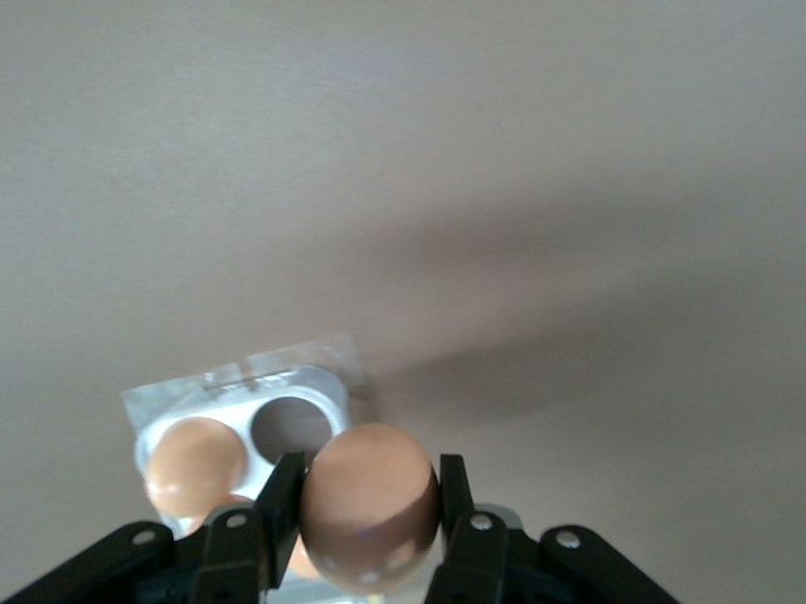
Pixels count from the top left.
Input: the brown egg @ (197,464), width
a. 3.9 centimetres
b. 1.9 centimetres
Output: a. 3.9 centimetres
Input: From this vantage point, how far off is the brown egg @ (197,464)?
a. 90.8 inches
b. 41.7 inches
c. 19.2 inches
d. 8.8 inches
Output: d. 8.8 inches
